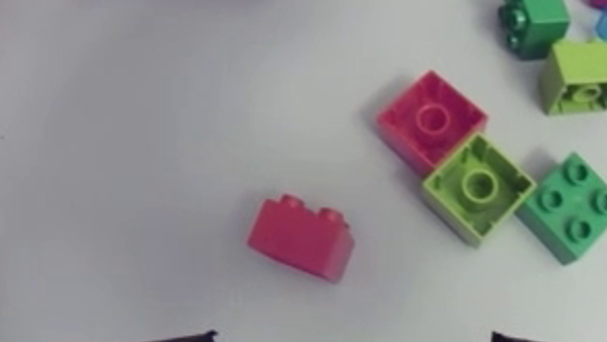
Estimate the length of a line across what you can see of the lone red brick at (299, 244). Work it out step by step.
Real size ≈ 2.3 cm
Opposite edges: (291, 268), (313, 208)
Size in pixels = √((313 − 291)² + (268 − 208)²) = 64 px
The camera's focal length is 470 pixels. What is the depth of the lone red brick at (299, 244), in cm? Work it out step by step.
Depth = focal length × real size ÷ size in pixels = 470 × 2.3 ÷ 64 = 16.9 cm
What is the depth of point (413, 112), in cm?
19.6
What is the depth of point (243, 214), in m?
0.20
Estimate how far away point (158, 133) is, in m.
0.22
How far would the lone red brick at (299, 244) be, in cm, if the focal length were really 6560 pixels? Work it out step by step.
Depth = focal length × real size ÷ size in pixels = 6560 × 2.3 ÷ 64 = 235.7 cm
